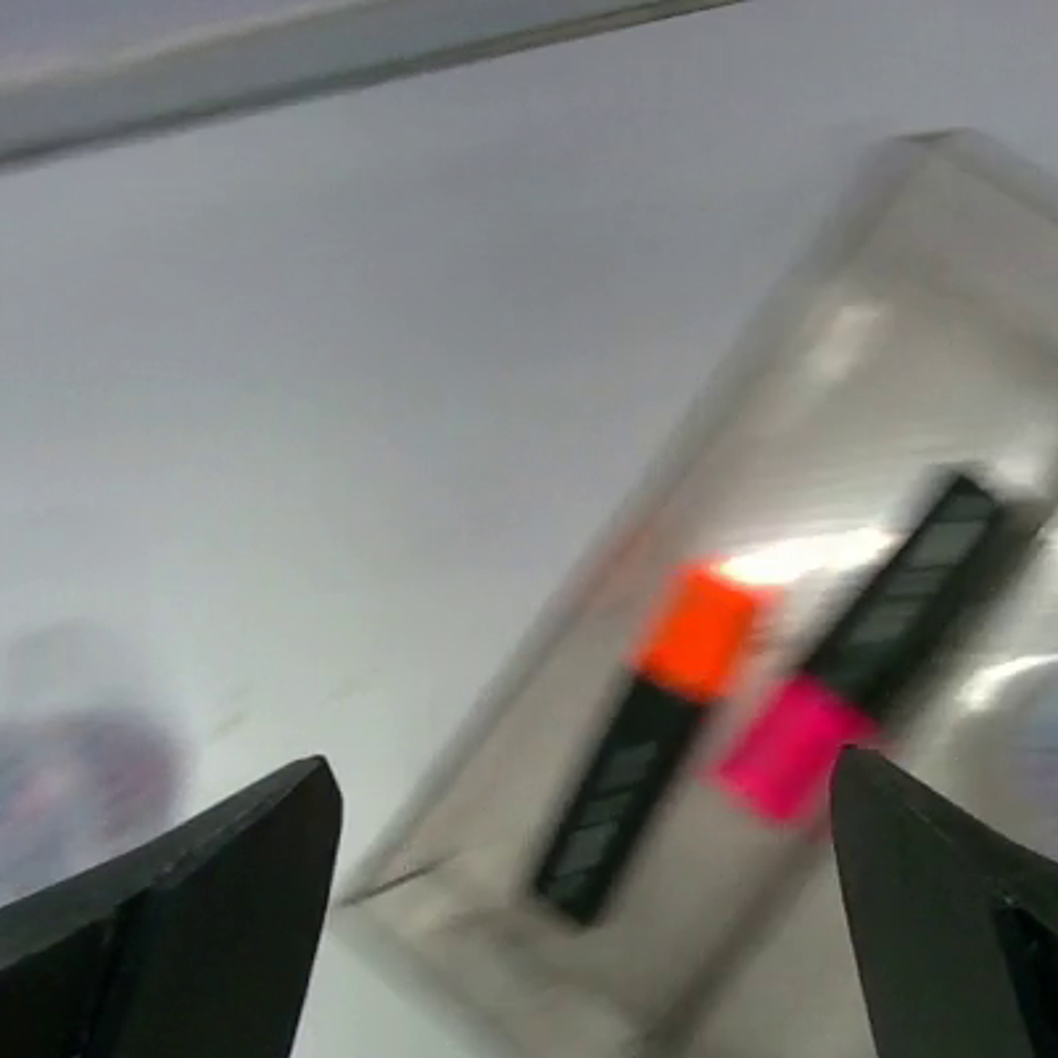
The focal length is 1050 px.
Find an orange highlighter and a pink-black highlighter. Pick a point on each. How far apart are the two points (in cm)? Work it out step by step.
Orange highlighter: at (695, 634), depth: about 27.7 cm
Pink-black highlighter: at (795, 747), depth: about 26.9 cm
Difference across the image: about 3.9 cm
Depth difference = 27.7 - 26.9 = 0.8 cm
Total distance = sqrt(difference across the image^2 + depth difference^2) = sqrt(3.9^2 + 0.8^2) = 4.0 cm
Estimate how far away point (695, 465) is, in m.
0.301
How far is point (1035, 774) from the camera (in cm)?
22.9
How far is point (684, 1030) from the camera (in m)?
0.288
